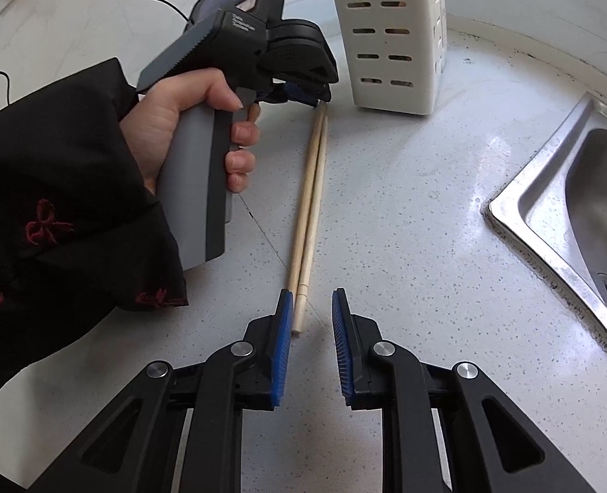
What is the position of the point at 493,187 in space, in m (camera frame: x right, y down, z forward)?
(0.137, -0.041, 0.162)

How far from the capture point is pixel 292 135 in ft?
0.830

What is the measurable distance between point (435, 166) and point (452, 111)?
0.312 ft

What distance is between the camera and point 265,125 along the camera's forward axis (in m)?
0.277

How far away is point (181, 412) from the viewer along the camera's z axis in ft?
0.224

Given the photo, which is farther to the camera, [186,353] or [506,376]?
[186,353]

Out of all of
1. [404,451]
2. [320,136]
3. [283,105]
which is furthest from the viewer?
[283,105]

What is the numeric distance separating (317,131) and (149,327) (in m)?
0.216

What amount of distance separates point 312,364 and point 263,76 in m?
0.164

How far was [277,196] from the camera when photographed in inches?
8.15

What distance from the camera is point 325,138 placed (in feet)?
0.769

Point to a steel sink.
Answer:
[604, 198]

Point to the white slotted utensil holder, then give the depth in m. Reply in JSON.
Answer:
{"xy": [391, 32], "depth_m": 0.163}

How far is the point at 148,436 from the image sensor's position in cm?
4.6

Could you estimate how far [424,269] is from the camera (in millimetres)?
145

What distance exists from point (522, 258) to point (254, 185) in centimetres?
20.6

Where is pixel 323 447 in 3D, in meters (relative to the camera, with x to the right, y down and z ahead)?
(0.009, 0.097, 0.106)

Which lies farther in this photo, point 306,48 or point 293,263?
point 293,263

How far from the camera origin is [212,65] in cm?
11.1
